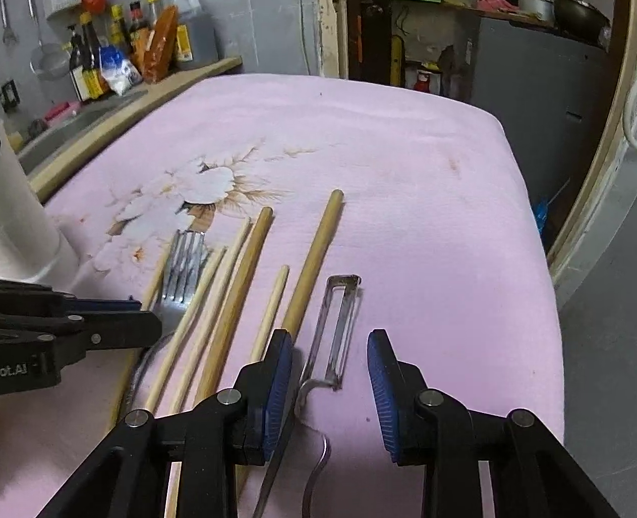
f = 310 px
Question: how far between pixel (279, 483) and pixel (168, 300)
[cm]
Answer: Best guess: 11.6 centimetres.

Question: how far between pixel (187, 172) and pixel (373, 276)
[cm]
Answer: Best guess: 19.1 centimetres.

Question: how far between pixel (437, 424) and pixel (537, 446)
[cm]
Answer: Best guess: 2.8 centimetres.

